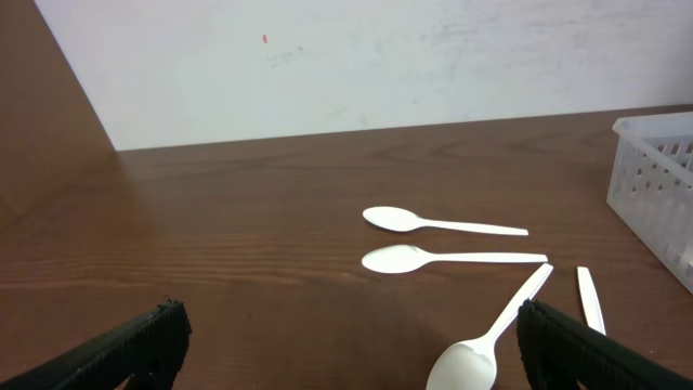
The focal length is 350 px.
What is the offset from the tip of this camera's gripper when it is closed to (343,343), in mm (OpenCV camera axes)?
(-3, 82, 178)

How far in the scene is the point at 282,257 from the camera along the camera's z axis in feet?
1.204

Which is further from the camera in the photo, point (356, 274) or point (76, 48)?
point (76, 48)

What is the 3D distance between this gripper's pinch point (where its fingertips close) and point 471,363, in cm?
19.1

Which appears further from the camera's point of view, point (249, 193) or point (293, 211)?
point (249, 193)

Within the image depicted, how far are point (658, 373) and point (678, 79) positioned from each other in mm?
663

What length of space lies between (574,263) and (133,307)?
0.410 m

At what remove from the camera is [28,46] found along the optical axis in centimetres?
52.8

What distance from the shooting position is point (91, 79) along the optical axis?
597 mm

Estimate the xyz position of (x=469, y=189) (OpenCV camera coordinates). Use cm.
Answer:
(14.6, -0.8, 42.7)

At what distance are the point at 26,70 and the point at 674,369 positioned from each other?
81.5 cm

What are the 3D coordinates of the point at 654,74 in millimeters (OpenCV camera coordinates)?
(450, -179, 513)

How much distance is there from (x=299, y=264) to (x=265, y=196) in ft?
0.486

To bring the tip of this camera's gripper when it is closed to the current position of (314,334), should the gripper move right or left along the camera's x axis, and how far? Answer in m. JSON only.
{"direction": "left", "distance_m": 0.027}

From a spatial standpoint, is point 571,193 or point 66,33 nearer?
point 571,193

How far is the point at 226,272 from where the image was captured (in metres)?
0.357

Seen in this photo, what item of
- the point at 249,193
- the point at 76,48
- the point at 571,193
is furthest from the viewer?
the point at 76,48

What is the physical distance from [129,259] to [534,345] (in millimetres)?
427

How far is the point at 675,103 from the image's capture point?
535mm

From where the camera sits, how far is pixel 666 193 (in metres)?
0.279

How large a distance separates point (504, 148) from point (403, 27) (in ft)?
0.741

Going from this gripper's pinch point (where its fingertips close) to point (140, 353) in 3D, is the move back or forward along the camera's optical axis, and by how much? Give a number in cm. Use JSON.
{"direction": "back", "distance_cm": 1.9}

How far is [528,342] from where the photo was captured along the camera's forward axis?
8.9 cm

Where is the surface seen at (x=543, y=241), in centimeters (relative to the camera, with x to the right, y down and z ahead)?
(18.8, 4.4, 33.9)

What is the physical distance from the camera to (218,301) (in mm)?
326

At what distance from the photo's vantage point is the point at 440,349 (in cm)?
26.0

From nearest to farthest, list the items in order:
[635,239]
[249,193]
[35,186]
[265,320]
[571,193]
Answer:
[265,320] → [635,239] → [571,193] → [249,193] → [35,186]
